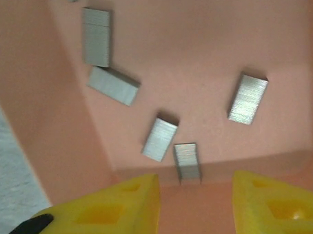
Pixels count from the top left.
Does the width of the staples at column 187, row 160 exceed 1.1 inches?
no
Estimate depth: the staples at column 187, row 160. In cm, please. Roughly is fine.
approx. 15 centimeters
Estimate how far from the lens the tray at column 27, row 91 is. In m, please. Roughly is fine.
approx. 0.11 meters
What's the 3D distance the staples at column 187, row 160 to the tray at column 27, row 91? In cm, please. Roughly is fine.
approx. 9 centimeters
